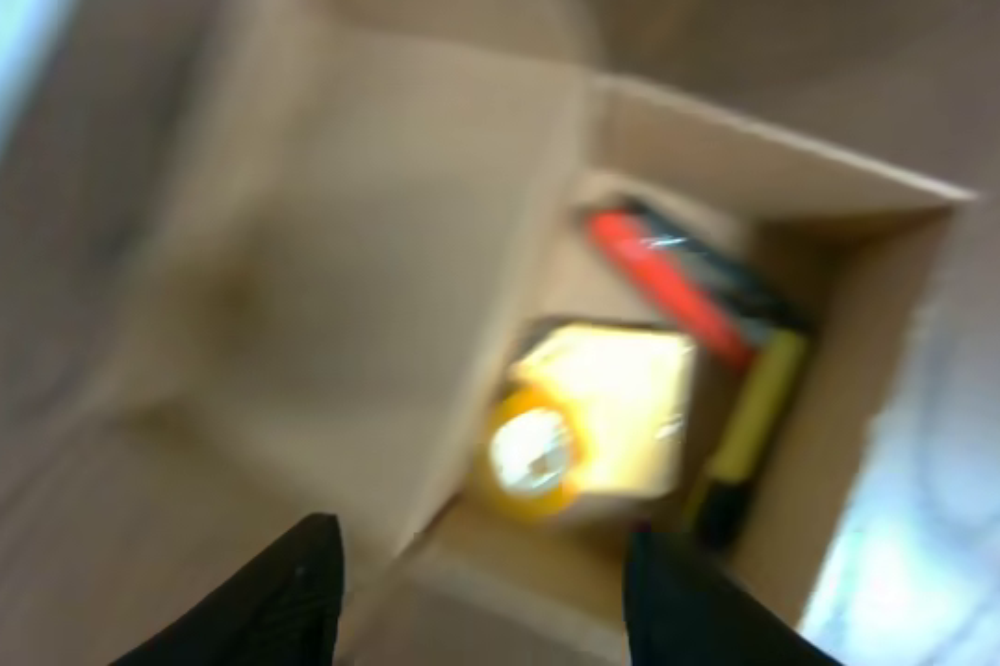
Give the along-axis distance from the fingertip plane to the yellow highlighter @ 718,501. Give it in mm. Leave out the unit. 146
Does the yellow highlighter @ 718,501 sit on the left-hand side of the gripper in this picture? No.
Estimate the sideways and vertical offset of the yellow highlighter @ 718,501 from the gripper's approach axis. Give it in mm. 113 right, 122 down
